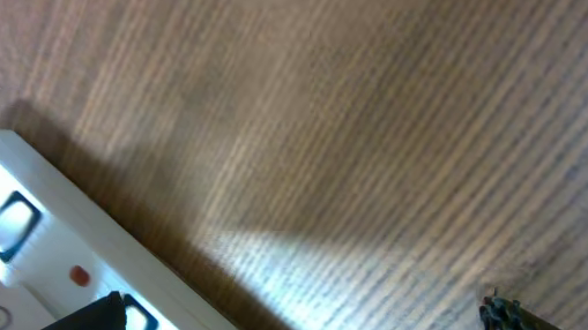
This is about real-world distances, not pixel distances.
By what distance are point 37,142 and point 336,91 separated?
0.401ft

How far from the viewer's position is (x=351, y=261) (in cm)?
10.9

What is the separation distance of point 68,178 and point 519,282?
0.156m

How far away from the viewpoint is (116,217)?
5.51 inches

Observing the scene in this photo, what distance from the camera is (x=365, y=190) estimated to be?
0.345ft

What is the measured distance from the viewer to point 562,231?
88mm

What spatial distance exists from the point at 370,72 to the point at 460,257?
0.055 metres

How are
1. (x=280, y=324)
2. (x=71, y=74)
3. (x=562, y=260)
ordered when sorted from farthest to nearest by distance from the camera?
(x=71, y=74) > (x=280, y=324) > (x=562, y=260)

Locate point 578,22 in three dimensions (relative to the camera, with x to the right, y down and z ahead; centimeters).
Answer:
(6.4, -3.2, 8.3)

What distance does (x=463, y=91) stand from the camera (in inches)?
3.67

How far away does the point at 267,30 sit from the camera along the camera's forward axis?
0.111 meters

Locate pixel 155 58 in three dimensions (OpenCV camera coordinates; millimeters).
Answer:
(-46, -35, 126)

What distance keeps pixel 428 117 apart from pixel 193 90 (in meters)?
0.073

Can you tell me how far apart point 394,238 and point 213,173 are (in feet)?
0.198

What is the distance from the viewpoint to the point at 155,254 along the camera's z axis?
0.135 metres

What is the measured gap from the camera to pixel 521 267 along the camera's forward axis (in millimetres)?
92

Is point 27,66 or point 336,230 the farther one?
point 27,66

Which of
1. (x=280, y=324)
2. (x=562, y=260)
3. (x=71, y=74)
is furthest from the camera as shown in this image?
(x=71, y=74)

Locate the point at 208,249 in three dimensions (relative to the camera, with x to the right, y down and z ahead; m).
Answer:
(-0.029, 0.029, 0.127)

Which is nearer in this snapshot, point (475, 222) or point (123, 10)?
point (475, 222)

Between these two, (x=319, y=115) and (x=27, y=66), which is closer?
(x=319, y=115)

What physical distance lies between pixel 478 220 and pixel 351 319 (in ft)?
0.154

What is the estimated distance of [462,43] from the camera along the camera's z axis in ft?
0.303
